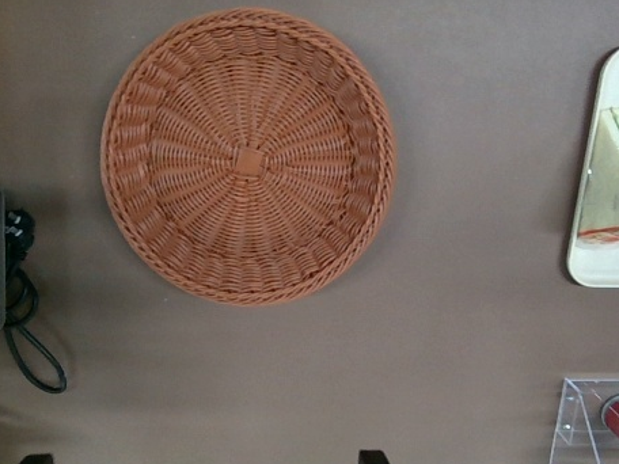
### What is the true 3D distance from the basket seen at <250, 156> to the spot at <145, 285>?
19.8 centimetres

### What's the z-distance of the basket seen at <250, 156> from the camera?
55.9 centimetres

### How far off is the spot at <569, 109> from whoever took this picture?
58.1 centimetres

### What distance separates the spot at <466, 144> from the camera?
58.4 centimetres

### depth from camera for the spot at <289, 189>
57.1 centimetres

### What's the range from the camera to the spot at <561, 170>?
59.7 centimetres

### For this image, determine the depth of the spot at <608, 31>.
56.3 centimetres

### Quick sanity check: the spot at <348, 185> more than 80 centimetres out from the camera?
no

